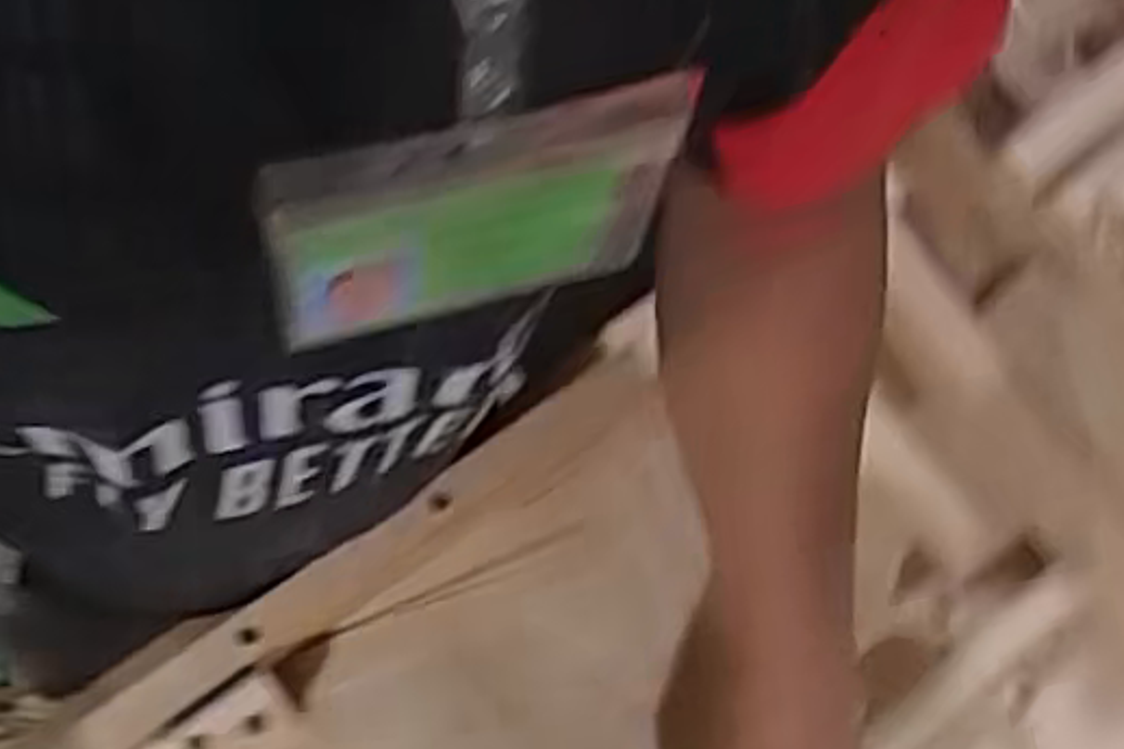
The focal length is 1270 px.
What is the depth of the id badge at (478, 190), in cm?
31.6
